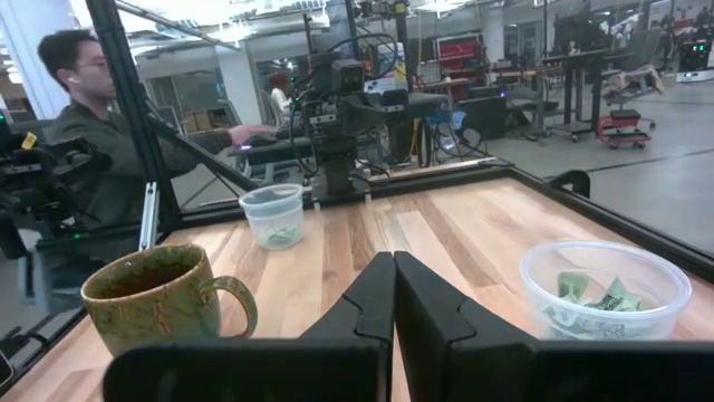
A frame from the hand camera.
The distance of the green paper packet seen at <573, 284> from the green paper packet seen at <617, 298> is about 33mm.
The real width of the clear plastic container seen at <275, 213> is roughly 88mm.
